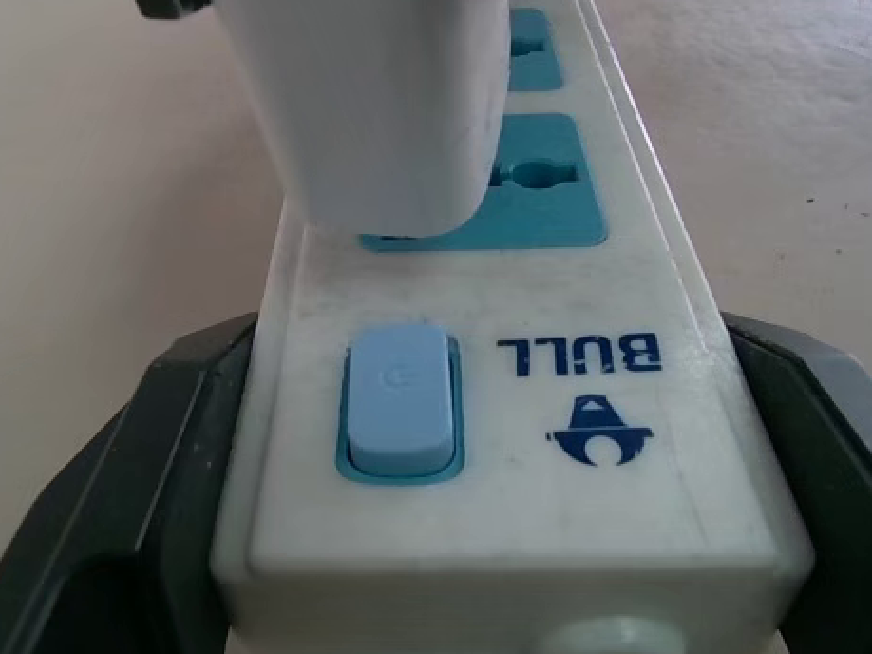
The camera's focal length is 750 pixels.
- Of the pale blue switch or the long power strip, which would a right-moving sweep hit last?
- the long power strip
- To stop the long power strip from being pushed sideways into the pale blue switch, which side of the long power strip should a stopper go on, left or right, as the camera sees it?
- left
